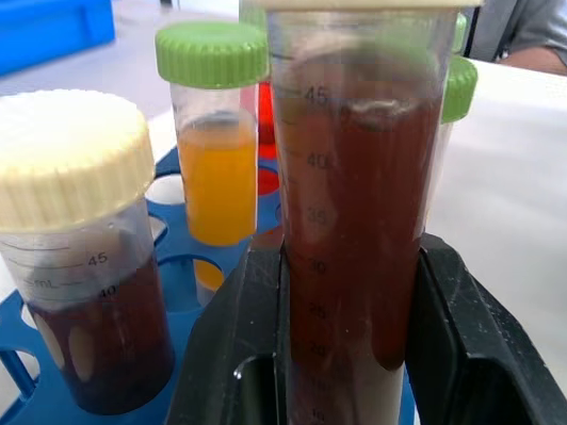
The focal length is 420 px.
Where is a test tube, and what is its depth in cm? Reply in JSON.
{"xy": [59, 161], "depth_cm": 7.6}
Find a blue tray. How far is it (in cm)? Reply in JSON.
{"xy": [76, 20], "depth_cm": 45.1}
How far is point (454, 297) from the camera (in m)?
0.067
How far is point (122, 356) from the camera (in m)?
0.103
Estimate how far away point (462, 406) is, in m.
0.063
